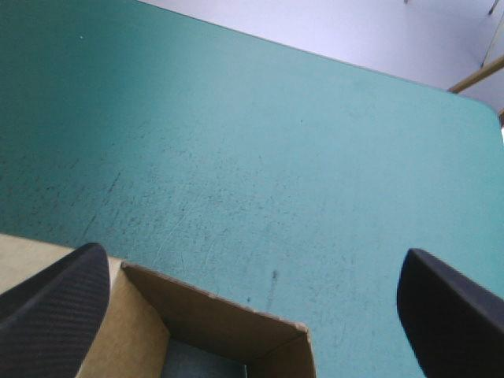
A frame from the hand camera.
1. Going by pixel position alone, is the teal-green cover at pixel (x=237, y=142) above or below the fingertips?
above
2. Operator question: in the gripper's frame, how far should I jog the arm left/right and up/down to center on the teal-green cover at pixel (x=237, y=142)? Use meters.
0.019 m left; 0.064 m down
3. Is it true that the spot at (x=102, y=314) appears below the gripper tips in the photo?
yes
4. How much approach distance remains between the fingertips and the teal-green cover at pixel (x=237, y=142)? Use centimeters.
36.1 cm
